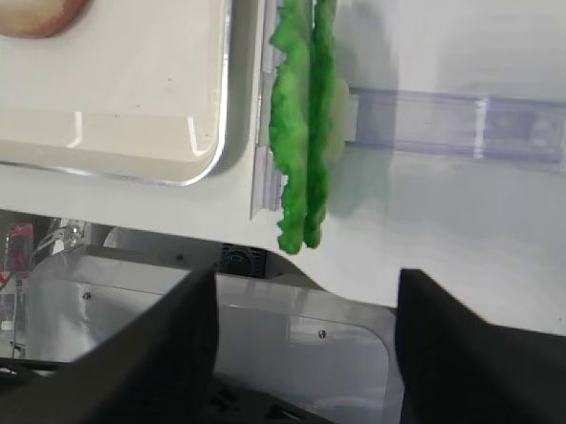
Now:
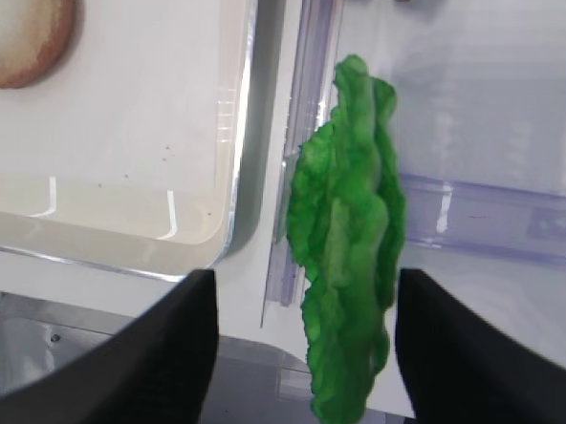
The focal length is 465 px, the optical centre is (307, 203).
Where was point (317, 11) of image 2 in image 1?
out of view
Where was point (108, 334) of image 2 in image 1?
[133, 291]
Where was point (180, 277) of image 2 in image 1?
[185, 185]
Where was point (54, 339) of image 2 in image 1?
[85, 297]
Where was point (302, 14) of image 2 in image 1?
out of view
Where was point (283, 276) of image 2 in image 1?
[270, 186]
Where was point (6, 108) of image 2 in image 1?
[39, 55]
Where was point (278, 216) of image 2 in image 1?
[263, 132]
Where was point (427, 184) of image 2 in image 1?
[386, 97]
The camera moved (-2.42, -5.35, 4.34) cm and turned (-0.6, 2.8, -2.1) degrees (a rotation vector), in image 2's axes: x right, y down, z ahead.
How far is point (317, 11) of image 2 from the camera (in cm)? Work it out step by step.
Match in image 1: out of view, so can't triangulate
Depth ≈ 21.7 cm
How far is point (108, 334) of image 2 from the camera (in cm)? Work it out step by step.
Match in image 1: (133, 291)
Lens distortion: small
Corrected for the turn = (133, 291) rotated by (0.6, -2.8, 2.1) degrees = (104, 281)
Shift in y = 281 − 334 = -53 px
Pixels from centre = 281 − 203 = 78 px
Depth = (focal length × move down − pixels from centre × move ahead) / shift = (465 × (-5.35) − 78 × 4.34) / (-53) = (-2487.75 − 338.52) / (-53) = -2826.27 / (-53) = 53.3 cm
